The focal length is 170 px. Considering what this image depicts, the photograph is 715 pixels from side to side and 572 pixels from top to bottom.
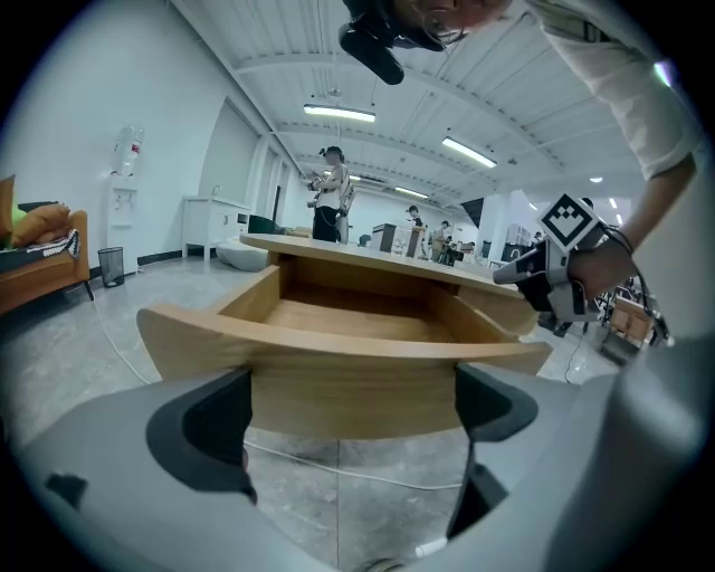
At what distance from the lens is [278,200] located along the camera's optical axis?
4.623 meters

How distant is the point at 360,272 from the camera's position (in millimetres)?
377

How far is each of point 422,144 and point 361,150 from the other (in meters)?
1.578

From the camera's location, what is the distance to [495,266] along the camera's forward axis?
3.266 meters

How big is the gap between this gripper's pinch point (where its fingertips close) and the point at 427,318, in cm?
25.7

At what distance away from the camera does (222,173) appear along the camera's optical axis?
2.163 m

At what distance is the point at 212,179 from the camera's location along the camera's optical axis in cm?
198.1

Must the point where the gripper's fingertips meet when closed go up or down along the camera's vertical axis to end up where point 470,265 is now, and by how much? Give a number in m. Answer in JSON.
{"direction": "up", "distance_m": 0.139}

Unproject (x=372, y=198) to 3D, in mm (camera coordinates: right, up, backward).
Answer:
(533, 2897, -5267)

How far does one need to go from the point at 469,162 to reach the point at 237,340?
15.849 feet

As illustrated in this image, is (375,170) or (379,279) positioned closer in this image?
(379,279)

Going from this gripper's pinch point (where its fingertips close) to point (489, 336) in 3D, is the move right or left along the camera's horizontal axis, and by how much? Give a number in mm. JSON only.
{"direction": "right", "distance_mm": 183}

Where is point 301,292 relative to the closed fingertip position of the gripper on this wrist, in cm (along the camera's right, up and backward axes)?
(-12.1, 3.9, -22.3)

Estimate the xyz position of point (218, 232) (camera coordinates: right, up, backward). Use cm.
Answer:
(-178.2, 67.2, -177.2)

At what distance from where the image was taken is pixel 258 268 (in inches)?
65.51

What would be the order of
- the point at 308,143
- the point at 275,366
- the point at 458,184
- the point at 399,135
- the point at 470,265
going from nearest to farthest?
the point at 275,366 < the point at 470,265 < the point at 399,135 < the point at 308,143 < the point at 458,184

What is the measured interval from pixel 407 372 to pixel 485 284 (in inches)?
11.41

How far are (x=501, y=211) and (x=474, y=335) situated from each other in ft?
15.830

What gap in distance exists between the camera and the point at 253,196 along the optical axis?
308.5 centimetres

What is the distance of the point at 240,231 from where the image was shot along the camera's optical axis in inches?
90.50

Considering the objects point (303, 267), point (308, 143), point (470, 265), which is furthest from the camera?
point (308, 143)

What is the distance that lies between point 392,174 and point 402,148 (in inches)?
66.28

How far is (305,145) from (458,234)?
580.7 centimetres

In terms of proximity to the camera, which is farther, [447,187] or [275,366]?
[447,187]

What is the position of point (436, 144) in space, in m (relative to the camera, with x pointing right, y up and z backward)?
(1.662, 2.934, -2.730)

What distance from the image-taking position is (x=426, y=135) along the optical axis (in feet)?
8.314
